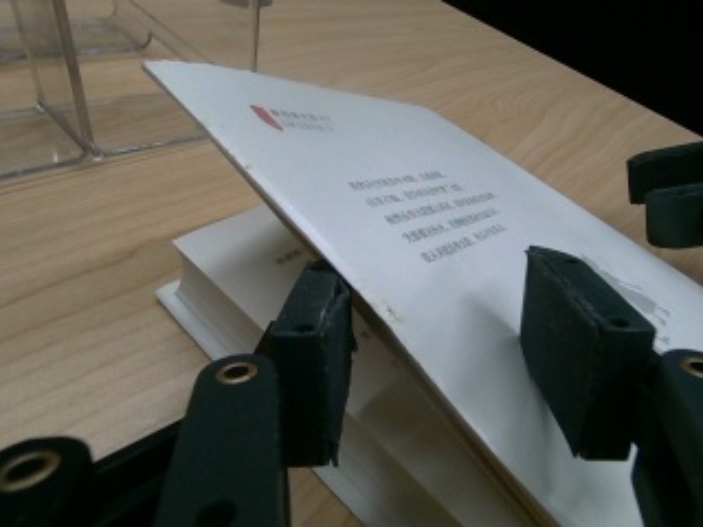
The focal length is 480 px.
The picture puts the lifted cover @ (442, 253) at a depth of 0.113m.
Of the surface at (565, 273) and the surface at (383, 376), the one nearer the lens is the surface at (565, 273).
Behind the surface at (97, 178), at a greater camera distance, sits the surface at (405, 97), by 0.124m.
